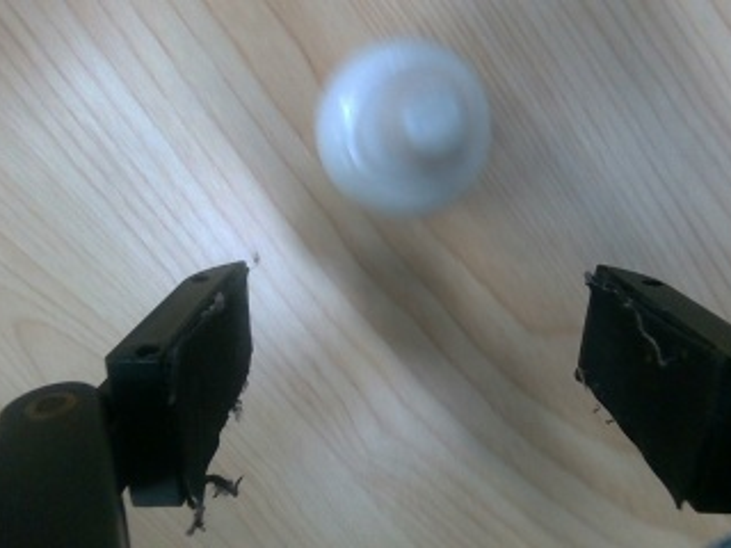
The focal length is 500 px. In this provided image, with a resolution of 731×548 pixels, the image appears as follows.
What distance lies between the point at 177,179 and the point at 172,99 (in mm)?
21

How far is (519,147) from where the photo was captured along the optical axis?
135 millimetres

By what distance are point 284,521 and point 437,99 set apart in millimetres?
141

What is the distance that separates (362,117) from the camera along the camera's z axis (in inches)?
5.21

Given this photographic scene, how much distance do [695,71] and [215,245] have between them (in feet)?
0.453

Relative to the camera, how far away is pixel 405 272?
0.472 ft

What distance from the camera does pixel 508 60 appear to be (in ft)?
0.424

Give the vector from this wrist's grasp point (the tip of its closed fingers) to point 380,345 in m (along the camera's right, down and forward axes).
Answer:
(-0.005, 0.015, 0.037)

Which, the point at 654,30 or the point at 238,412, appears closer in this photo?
the point at 654,30

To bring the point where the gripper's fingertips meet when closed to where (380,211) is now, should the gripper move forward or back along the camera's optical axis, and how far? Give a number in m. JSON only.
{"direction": "forward", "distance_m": 0.027}

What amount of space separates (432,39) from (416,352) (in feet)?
0.286

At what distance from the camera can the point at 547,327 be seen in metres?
0.148

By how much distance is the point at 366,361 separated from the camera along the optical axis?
0.495ft

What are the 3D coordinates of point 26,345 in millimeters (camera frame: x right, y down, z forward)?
(-102, 22, 149)

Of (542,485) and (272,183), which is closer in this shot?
(272,183)

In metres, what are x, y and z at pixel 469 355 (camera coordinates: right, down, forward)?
(0.031, 0.025, 0.150)

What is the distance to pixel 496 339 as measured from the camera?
0.149 m

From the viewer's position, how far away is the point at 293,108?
132mm

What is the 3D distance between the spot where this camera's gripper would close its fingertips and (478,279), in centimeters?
4.0

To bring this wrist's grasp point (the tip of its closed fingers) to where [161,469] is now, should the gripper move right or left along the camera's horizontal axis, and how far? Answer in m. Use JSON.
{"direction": "left", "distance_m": 0.038}

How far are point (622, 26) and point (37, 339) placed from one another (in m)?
0.186

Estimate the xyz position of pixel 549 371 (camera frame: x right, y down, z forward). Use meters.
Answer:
(0.056, 0.030, 0.152)

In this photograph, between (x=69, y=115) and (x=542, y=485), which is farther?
(x=542, y=485)

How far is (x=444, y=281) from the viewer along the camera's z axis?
0.144 m

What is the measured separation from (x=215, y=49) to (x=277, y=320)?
0.249ft
